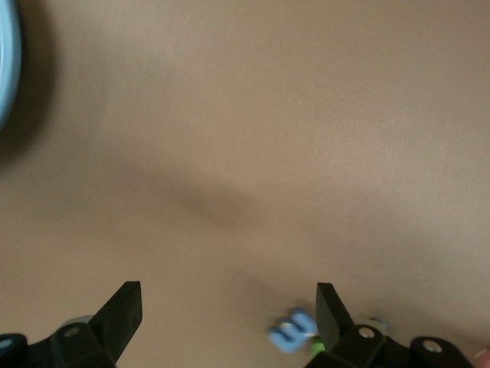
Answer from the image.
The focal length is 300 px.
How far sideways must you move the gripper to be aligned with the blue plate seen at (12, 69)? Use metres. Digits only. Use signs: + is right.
-0.140
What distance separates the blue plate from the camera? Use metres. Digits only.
0.189
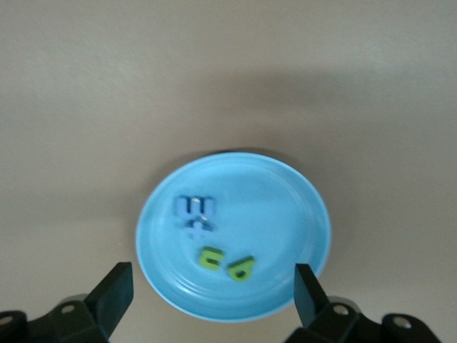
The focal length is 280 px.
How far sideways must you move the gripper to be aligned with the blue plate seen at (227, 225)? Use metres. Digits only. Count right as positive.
0.006
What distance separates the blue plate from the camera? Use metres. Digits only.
0.304
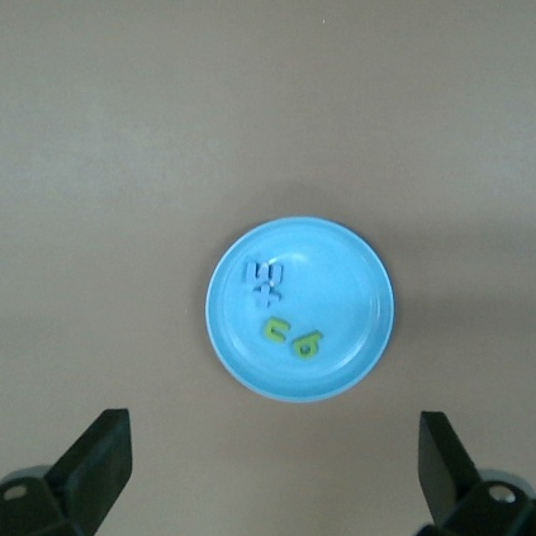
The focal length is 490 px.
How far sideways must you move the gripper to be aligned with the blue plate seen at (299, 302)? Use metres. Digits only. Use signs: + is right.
0.003
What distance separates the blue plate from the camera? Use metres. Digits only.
0.543
